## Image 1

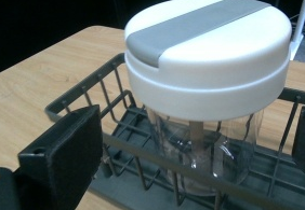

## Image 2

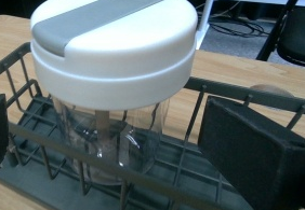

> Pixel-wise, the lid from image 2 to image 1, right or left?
right
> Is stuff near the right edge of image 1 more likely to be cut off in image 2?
no
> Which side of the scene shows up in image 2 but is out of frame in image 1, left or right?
right
